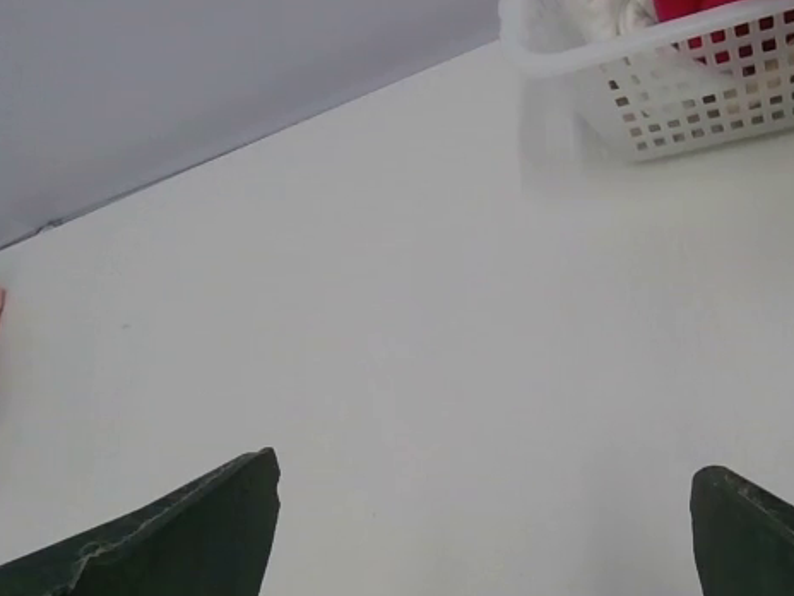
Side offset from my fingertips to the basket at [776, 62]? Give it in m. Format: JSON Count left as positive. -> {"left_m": -0.137}
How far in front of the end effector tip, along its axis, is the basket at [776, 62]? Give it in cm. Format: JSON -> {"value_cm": 26.7}
